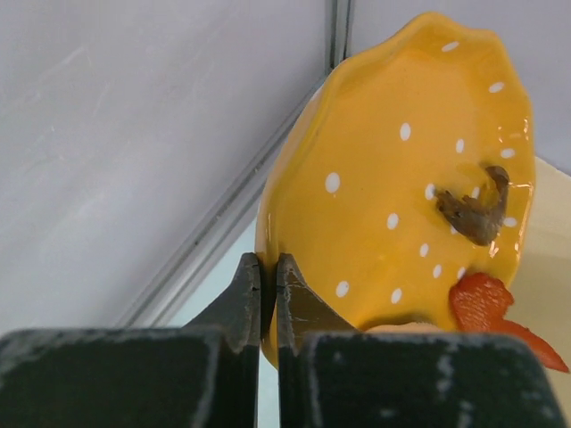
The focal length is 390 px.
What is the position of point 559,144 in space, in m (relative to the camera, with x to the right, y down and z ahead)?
(0.367, -0.094, 0.517)

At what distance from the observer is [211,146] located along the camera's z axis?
51.0cm

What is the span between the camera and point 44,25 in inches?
9.65

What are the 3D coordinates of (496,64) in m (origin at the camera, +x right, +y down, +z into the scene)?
(0.106, -0.075, 0.194)

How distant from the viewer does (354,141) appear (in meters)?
0.163

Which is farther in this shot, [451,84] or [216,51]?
[216,51]

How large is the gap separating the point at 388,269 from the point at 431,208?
41 millimetres

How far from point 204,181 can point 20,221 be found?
10.29 inches

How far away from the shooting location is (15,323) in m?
0.398

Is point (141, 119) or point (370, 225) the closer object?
point (370, 225)

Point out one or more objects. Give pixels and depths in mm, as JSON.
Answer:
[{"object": "yellow plate", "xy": [395, 178], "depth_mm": 185}, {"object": "brown scrap", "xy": [476, 215], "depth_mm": 222}, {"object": "red scrap", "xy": [484, 304], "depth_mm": 228}]

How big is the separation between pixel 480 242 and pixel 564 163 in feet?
1.397

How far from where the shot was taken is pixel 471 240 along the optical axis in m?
0.228

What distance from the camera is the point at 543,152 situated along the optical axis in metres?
0.549

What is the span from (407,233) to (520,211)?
0.279 feet

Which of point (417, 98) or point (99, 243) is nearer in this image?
point (417, 98)

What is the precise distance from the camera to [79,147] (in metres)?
0.329

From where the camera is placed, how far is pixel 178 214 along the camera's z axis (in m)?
0.549
